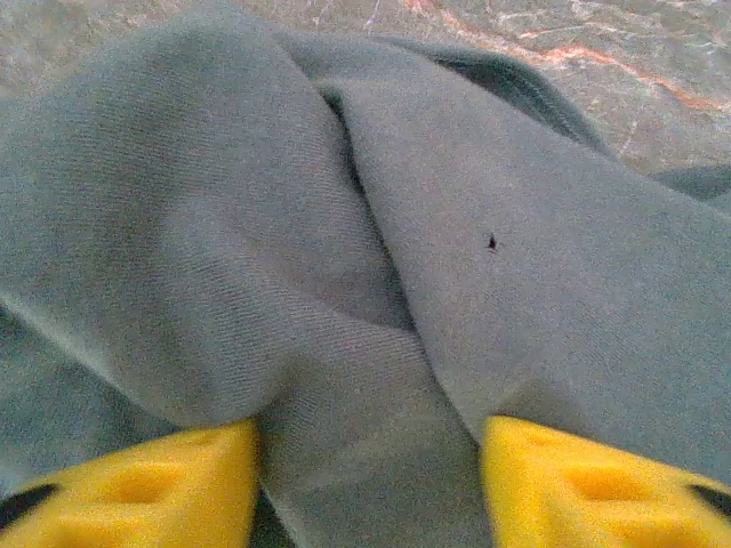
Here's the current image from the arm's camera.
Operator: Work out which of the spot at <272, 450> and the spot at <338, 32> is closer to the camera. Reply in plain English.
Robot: Of the spot at <272, 450> and the spot at <338, 32>, the lower depth value goes to the spot at <272, 450>.
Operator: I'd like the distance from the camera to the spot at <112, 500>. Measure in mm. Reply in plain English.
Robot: The spot at <112, 500> lies at roughly 66 millimeters from the camera.
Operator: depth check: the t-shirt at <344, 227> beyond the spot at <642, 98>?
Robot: No
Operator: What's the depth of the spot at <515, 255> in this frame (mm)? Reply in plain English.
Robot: In camera coordinates, the spot at <515, 255> has a depth of 102 millimeters.
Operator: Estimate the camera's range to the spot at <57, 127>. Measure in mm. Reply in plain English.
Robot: Measured from the camera, the spot at <57, 127> is 77 millimeters away.
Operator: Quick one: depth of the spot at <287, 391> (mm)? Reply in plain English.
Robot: The camera's distance to the spot at <287, 391> comes out to 84 millimeters.
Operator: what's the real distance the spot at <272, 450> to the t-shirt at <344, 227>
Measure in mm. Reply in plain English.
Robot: The vector from the spot at <272, 450> to the t-shirt at <344, 227> has a length of 47 millimeters.
